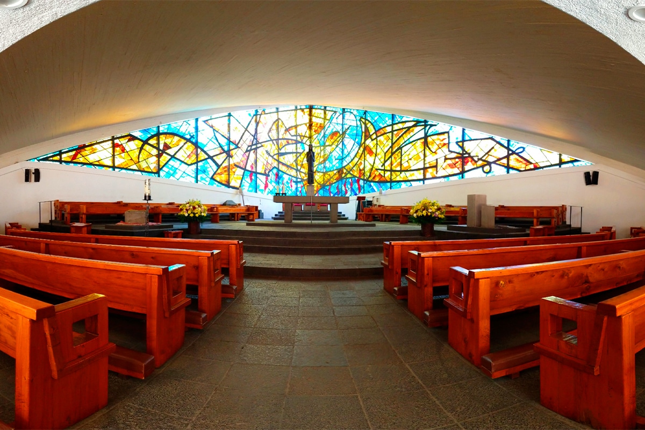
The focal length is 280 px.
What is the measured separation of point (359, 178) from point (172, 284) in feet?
42.2

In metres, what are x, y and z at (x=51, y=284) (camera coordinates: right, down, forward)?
(-1.83, 0.47, 1.89)

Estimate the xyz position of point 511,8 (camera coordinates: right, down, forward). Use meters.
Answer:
(1.61, -1.75, 2.37)

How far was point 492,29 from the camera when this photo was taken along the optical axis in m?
2.71

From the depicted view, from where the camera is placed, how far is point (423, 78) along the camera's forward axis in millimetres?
4406

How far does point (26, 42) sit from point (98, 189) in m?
8.39

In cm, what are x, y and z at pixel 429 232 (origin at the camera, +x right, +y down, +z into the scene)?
(206, 34, 538)

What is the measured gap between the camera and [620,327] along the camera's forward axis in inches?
42.3

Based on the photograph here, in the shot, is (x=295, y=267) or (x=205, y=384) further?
(x=295, y=267)

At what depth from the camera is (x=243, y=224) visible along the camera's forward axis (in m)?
7.06

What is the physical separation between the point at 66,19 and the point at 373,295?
3342 millimetres

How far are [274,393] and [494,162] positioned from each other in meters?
11.5

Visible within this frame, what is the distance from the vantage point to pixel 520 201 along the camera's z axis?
927 centimetres

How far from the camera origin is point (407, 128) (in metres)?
12.8

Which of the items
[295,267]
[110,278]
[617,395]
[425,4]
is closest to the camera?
[617,395]

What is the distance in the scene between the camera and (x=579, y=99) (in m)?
3.52

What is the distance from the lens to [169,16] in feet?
8.63

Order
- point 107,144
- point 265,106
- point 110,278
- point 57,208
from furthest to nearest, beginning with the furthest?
point 265,106, point 107,144, point 57,208, point 110,278

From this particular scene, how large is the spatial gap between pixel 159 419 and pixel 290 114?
1448cm

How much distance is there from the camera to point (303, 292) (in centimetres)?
285

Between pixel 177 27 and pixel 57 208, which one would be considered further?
pixel 57 208

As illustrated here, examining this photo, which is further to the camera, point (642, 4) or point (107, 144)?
point (107, 144)

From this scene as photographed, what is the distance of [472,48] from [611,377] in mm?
3306
